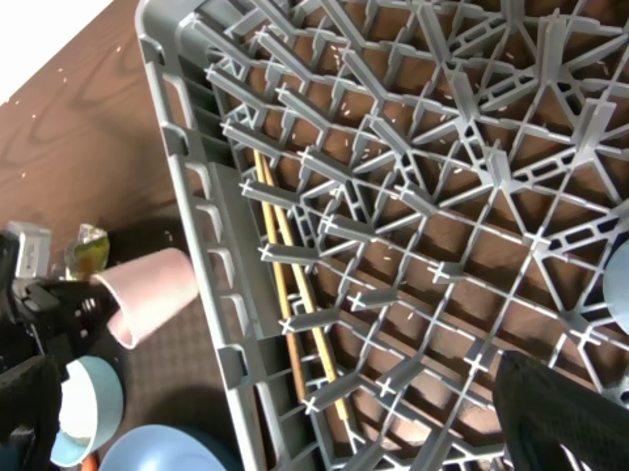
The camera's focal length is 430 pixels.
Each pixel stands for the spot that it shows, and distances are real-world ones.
Query: Between the spot at <188, 81> and the spot at <85, 386>, how far is it?
Result: 33.9 cm.
Query: Between the spot at <391, 234> and the spot at <347, 308>, how far is it?
Result: 7.1 cm.
Query: Between the spot at <568, 428> and the spot at <32, 398>, how far is it?
Result: 8.7 cm.
Query: How far does the spot at <32, 398> lie from the point of view of this shot?
Result: 6.9 cm.
Query: Does the spot at <568, 428> or the spot at <156, 191> sit farther from the camera?
Result: The spot at <156, 191>.
Query: Camera distance of the spot at <347, 308>?
Result: 36.0 cm.
Query: Camera distance of the spot at <85, 386>?
Result: 44.1 cm.
